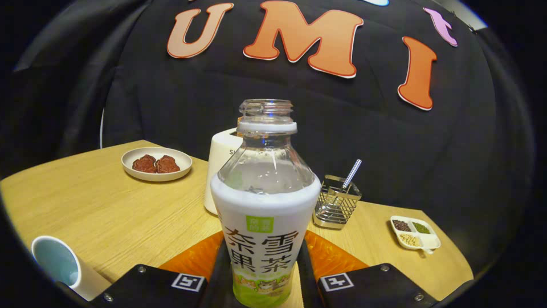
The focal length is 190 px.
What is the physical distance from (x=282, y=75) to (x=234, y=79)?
14.1cm

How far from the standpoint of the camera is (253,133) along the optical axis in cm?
8.7

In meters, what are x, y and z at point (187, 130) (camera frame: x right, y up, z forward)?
(-0.282, 0.088, 0.567)

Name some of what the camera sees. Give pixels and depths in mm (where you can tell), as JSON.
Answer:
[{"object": "white cylinder", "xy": [220, 162]}, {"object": "capless clear bottle", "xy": [263, 199]}, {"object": "wooden table", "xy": [112, 210], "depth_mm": 206}, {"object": "orange coaster", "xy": [334, 256], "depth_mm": 96}, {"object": "straw", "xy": [351, 174]}, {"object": "white cup", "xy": [58, 264]}]

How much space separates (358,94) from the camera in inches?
17.48

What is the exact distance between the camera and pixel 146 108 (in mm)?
574

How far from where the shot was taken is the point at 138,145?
0.516m

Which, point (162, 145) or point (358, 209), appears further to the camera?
point (162, 145)

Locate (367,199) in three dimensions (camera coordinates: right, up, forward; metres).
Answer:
(0.300, -0.165, 0.523)

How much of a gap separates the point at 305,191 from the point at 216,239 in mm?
86

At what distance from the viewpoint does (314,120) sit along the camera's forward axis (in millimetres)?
486

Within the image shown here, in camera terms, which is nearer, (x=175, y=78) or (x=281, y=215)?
(x=281, y=215)

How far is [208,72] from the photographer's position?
1.638 feet

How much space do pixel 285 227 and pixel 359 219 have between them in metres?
0.349

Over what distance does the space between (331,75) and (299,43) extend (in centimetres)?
13.7

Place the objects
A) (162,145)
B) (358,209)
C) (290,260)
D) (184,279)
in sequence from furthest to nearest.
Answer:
(162,145), (358,209), (290,260), (184,279)

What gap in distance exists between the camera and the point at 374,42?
0.389 meters

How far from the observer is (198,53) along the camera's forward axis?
0.486 meters
